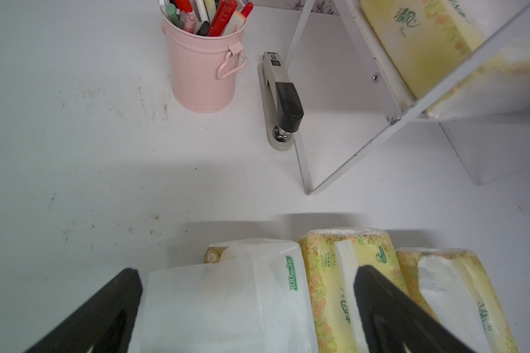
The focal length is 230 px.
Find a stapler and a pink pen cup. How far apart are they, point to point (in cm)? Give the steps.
Stapler: at (281, 100), depth ~ 28.5 cm
Pink pen cup: at (203, 58), depth ~ 24.5 cm
Difference across the image ~ 9.6 cm
Depth difference = 28.5 - 24.5 = 4.0 cm
Total distance = sqrt(difference across the image**2 + depth difference**2) = sqrt(9.6**2 + 4.0**2) = 10.4 cm
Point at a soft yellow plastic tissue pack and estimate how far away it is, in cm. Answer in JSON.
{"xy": [372, 243], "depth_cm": 23.1}
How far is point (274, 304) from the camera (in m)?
0.186
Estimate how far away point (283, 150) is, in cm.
31.4
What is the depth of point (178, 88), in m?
0.300
